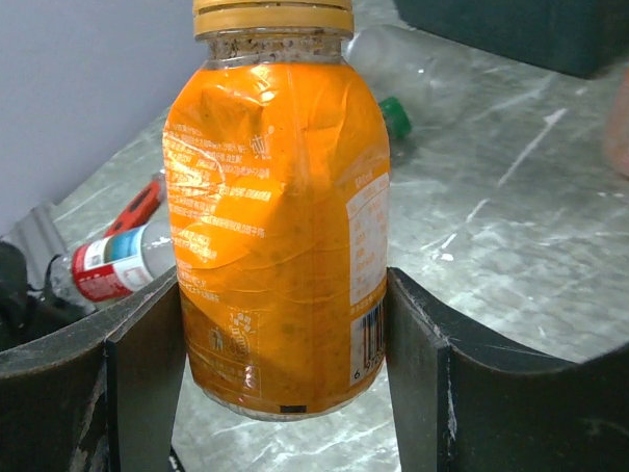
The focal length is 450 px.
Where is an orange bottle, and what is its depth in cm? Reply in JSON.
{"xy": [277, 141], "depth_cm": 9.5}
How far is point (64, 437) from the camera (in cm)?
6.7
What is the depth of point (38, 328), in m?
0.404
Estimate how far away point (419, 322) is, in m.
0.097
